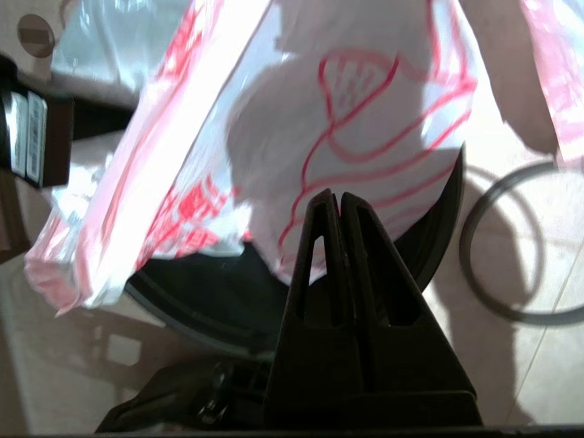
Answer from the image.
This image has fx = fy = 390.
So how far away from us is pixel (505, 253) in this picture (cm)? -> approximately 56.1 cm
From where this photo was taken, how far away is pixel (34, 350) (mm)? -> approximately 858 mm
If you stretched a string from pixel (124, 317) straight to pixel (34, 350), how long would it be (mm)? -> approximately 258 mm
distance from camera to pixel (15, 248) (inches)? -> approximately 28.1 in
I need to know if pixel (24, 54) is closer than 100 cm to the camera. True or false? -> true
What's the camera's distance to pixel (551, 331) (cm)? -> approximately 58.8 cm
